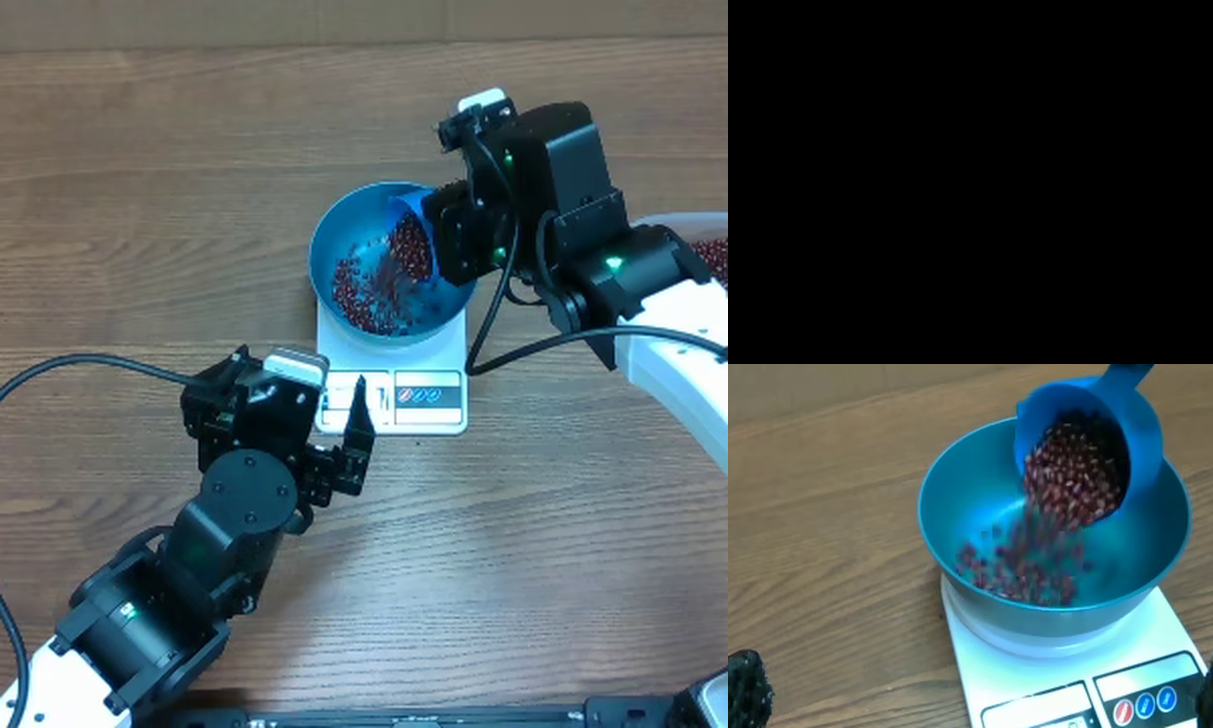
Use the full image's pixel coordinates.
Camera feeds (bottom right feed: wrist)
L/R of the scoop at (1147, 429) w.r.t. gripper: right
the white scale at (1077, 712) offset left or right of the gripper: 5 centimetres to the right
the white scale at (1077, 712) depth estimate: 28 centimetres
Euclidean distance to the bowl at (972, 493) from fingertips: 26 centimetres
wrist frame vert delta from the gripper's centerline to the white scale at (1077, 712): 16 centimetres down
